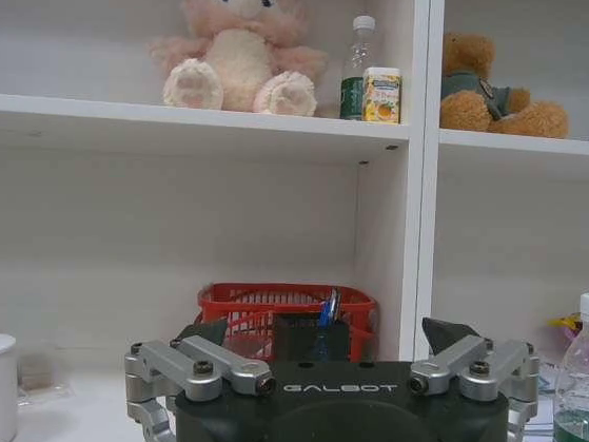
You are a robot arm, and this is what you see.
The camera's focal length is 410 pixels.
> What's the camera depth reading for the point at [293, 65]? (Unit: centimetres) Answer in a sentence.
The camera is separated from the point at [293, 65] by 60.5 centimetres.
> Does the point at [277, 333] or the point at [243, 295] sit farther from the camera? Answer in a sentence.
Given the point at [277, 333] and the point at [243, 295], the farther one from the lens is the point at [243, 295].
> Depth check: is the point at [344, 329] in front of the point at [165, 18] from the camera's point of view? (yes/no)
yes
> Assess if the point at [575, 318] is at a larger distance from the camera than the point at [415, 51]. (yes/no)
yes
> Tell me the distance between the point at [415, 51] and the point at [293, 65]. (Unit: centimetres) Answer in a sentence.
In the real scene, the point at [415, 51] and the point at [293, 65] are separated by 18.3 centimetres, point to point.
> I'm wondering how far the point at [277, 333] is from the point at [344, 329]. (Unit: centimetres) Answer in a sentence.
The distance separating the point at [344, 329] and the point at [277, 333] is roughly 8.0 centimetres.
